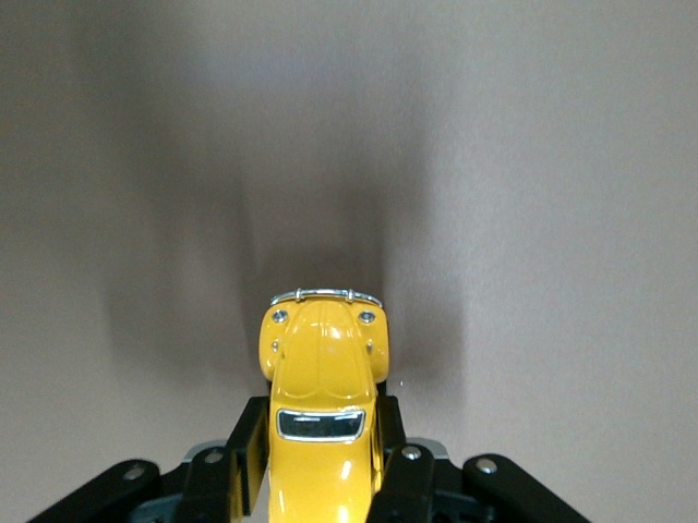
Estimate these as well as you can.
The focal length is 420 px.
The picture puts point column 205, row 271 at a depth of 6.4 inches.
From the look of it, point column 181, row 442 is 6.8 inches from the camera.
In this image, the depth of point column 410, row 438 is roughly 6.3 inches.
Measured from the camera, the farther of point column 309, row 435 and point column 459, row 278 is point column 459, row 278.
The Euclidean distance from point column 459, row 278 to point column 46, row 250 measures 6.3 inches.
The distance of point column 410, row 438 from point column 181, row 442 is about 3.7 inches.
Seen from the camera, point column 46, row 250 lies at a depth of 6.4 inches.
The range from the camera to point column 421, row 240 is 6.2 inches.
